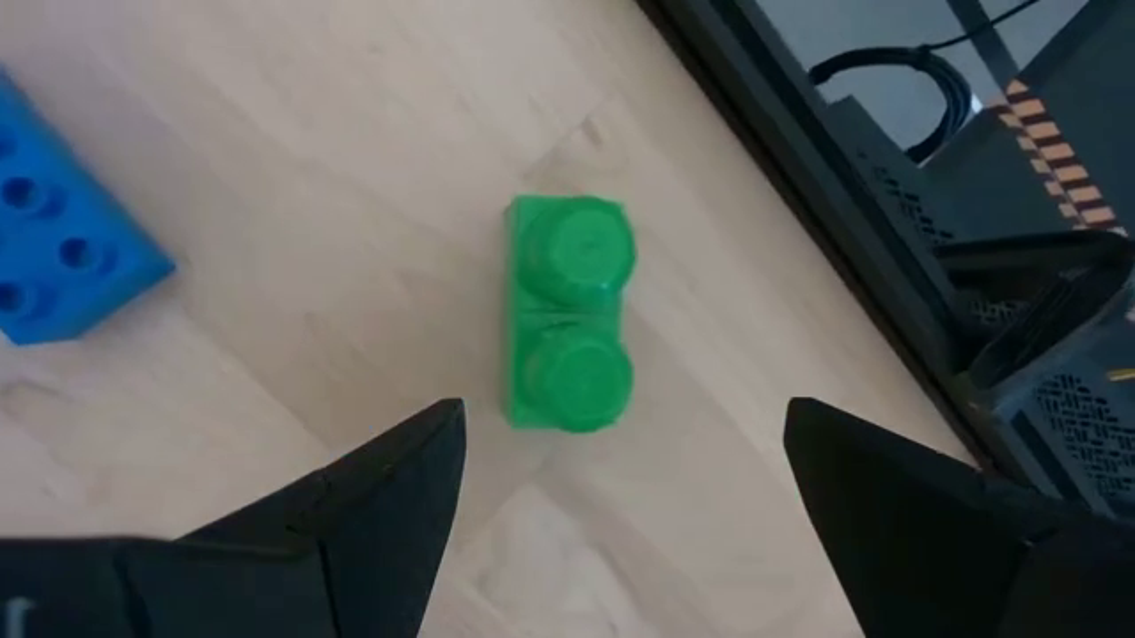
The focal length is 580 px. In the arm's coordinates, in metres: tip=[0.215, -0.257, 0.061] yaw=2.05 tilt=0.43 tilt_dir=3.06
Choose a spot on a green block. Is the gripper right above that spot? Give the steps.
Green block: pixel (570, 373)
Spot straight below the gripper: (585, 398)
Offset right in the image ~ -0.004 m
Offset up in the image ~ 0.007 m
Image right, in the arm's axes = (cos(yaw), sin(yaw)) = (cos(2.05), sin(2.05)) = (-0.461, 0.887)
Image up, in the arm's axes = (-sin(yaw), cos(yaw)) = (-0.887, -0.461)
Move = offset right * image right + offset up * image up = -0.004 * (-0.461, 0.887) + 0.007 * (-0.887, -0.461) = (-0.004, -0.007) m
New position = tip + move = (0.215, -0.257) + (-0.004, -0.007) = (0.211, -0.264) m
Distance to move = sqrt((-0.004)**2 + (-0.007)**2) = 0.008 m
Lined up (within 0.02 m)? 0.008 < 0.02, so yes
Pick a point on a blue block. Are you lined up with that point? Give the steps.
Blue block: pixel (84, 259)
Spot straight below the gripper: (585, 398)
Offset right in the image ~ -0.113 m
Offset up in the image ~ 0.033 m
Image right, in the arm's axes = (cos(yaw), sin(yaw)) = (cos(2.05), sin(2.05)) = (-0.461, 0.887)
Image up, in the arm's axes = (-sin(yaw), cos(yaw)) = (-0.887, -0.461)
Move = offset right * image right + offset up * image up = -0.113 * (-0.461, 0.887) + 0.033 * (-0.887, -0.461) = (0.023, -0.115) m
New position = tip + move = (0.215, -0.257) + (0.023, -0.115) = (0.238, -0.372) m
Distance to move = sqrt(0.023**2 + (-0.115)**2) = 0.117 m
Lined up (within 0.02 m)? 0.117 >= 0.02, so no
